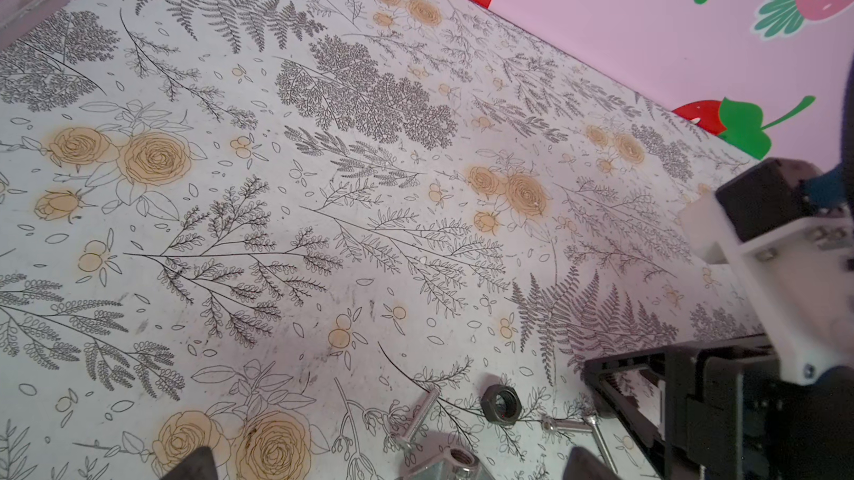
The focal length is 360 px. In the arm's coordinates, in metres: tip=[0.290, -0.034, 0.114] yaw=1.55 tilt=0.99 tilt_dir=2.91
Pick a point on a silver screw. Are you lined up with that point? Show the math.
Silver screw: at (405, 440)
Going straight down, the gripper lands at: (334, 461)
Offset right in the image ≈ 0.037 m
Offset up in the image ≈ 0.009 m
Image right, in the arm's axes = (cos(yaw), sin(yaw)) = (cos(1.55), sin(1.55)) = (0.021, 1.000)
Image up, in the arm's axes = (-sin(yaw), cos(yaw)) = (-1.000, 0.021)
Move = offset right × image right + offset up × image up = 0.037 × (0.021, 1.000) + 0.009 × (-1.000, 0.021) = (-0.008, 0.037) m
Target = tip + move = (0.290, -0.034) + (-0.008, 0.037) = (0.282, 0.003) m
Distance to move = √((-0.008)² + 0.037²) = 0.038 m
Lined up (within 0.02 m)? 0.038 ≥ 0.02, so no
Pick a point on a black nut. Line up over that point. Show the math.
Black nut: at (500, 400)
Going straight down, the gripper lands at: (334, 461)
Offset right in the image ≈ 0.100 m
Offset up in the image ≈ 0.030 m
Image right, in the arm's axes = (cos(yaw), sin(yaw)) = (cos(1.55), sin(1.55)) = (0.021, 1.000)
Image up, in the arm's axes = (-sin(yaw), cos(yaw)) = (-1.000, 0.021)
Move = offset right × image right + offset up × image up = 0.100 × (0.021, 1.000) + 0.030 × (-1.000, 0.021) = (-0.028, 0.101) m
Target = tip + move = (0.290, -0.034) + (-0.028, 0.101) = (0.262, 0.067) m
Distance to move = √((-0.028)² + 0.101²) = 0.105 m
Already lined up (within 0.02 m)? 0.105 ≥ 0.02, so no
